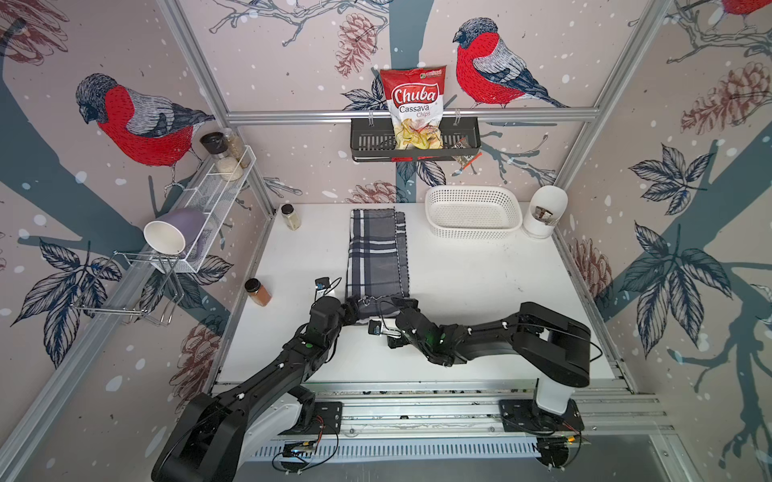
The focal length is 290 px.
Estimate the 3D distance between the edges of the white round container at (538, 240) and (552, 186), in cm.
20.4
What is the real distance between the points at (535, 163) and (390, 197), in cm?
59.5
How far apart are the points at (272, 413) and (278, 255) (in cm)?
61.9
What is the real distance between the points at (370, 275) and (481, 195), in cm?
57.3
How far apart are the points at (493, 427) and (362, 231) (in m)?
0.744
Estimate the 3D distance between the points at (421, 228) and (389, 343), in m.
0.497
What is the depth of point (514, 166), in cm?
116.2
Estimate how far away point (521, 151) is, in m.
1.108
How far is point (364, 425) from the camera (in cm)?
74.0
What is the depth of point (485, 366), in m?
0.847
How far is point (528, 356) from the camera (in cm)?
46.9
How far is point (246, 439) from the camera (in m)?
0.490
